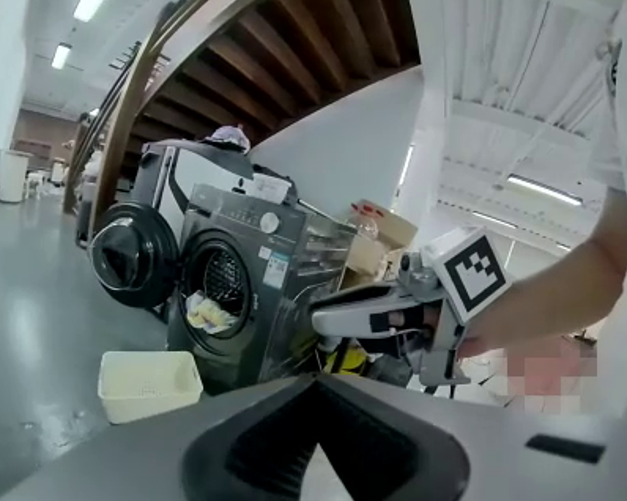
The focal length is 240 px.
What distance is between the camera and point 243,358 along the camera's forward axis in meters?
0.81

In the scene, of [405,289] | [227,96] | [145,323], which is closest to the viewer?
[405,289]

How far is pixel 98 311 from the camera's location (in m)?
1.09

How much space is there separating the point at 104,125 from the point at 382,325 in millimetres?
3183

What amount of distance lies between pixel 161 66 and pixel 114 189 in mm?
1181

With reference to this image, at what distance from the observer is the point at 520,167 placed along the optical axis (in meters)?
2.78

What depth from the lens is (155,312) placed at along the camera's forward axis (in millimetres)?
1328

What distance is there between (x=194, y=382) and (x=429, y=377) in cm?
90.9

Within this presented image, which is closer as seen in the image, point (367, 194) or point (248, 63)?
point (248, 63)

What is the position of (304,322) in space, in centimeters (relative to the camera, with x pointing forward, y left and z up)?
(96.0, 3.5, -29.8)

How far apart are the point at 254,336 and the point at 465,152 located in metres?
4.04

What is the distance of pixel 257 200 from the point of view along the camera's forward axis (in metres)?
0.76

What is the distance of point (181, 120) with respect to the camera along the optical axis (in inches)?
73.87

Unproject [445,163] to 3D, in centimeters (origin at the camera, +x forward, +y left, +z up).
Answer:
(384.1, -237.1, 157.9)

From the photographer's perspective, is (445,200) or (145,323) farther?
(445,200)

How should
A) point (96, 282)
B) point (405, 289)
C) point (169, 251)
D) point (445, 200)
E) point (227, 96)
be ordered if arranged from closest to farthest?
point (405, 289) → point (169, 251) → point (96, 282) → point (227, 96) → point (445, 200)

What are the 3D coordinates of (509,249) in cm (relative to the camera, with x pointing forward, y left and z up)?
(474.6, -466.8, 2.2)

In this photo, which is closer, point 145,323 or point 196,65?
point 145,323

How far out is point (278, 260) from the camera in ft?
2.38

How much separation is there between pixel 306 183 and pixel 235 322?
5.705 ft

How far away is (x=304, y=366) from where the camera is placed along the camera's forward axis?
1170 mm

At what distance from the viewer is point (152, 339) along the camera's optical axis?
1.09 metres

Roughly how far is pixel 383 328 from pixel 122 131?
2329mm
